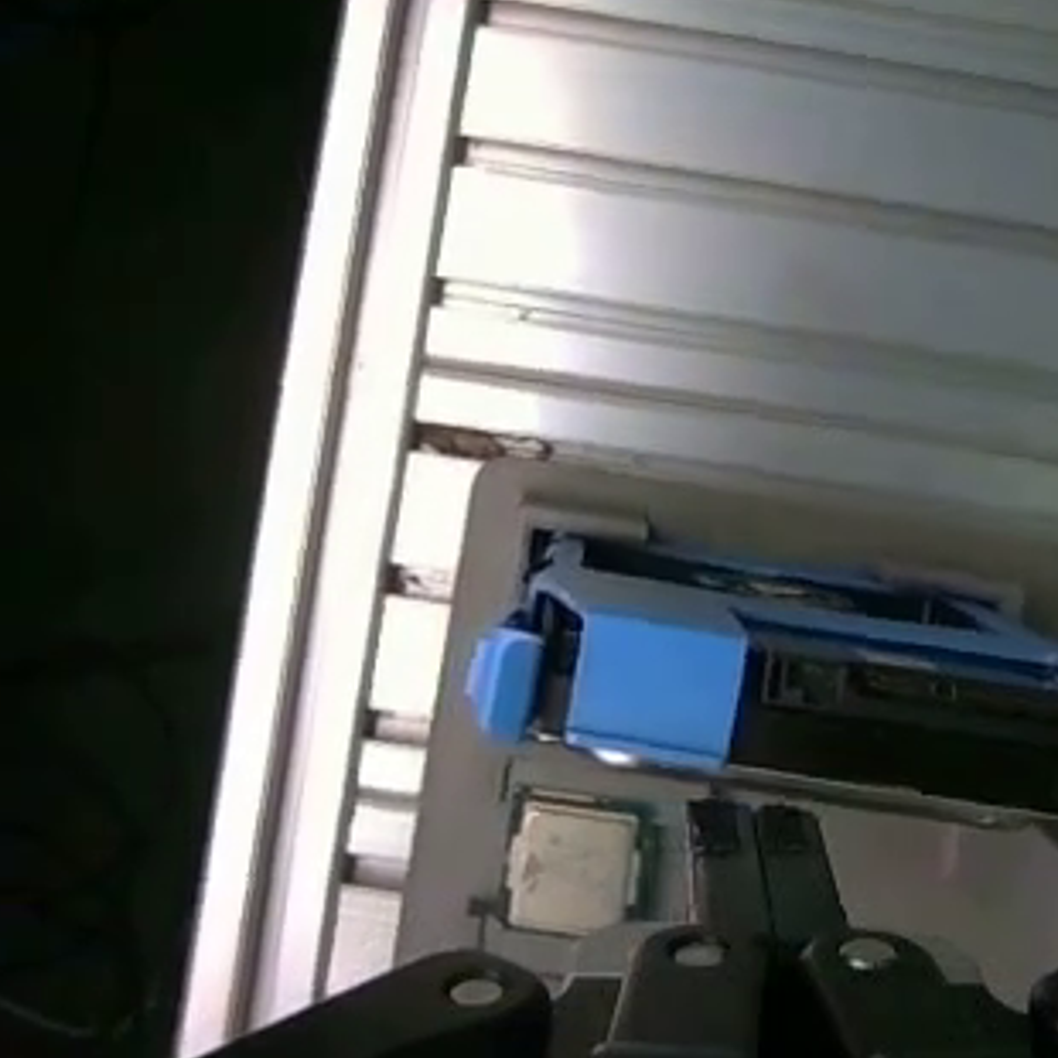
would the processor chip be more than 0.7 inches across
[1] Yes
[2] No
[1] Yes
